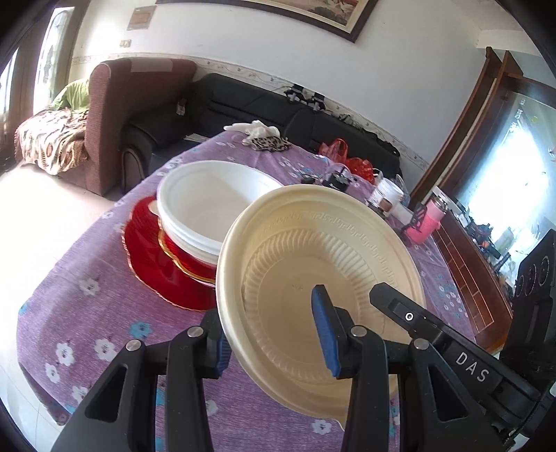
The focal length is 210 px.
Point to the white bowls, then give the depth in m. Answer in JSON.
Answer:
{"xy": [215, 204], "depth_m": 0.245}

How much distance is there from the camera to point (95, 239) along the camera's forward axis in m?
0.201

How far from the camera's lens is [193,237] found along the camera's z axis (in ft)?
0.494

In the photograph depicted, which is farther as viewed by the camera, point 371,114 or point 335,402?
point 371,114

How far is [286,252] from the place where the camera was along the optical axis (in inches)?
6.17

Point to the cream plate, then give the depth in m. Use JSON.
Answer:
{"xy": [330, 264], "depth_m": 0.167}

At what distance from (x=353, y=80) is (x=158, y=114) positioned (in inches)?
59.60

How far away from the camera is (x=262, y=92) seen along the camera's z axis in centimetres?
136.1

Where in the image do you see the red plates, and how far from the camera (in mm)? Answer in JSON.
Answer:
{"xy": [162, 271], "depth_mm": 188}

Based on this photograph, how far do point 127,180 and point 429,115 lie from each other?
2555 millimetres

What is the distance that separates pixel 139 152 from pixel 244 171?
3.998ft

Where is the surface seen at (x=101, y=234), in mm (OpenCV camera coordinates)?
(-231, 0, 211)

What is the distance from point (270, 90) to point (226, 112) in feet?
1.420

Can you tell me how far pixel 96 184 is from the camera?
1.034 m

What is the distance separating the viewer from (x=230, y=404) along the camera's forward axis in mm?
150

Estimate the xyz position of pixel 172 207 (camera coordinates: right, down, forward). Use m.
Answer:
(-0.097, -0.025, 0.180)

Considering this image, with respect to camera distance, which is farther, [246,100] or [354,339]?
[246,100]

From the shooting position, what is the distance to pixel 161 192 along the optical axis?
0.172m

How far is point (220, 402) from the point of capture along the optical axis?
0.148m

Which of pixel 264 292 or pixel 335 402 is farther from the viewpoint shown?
pixel 264 292
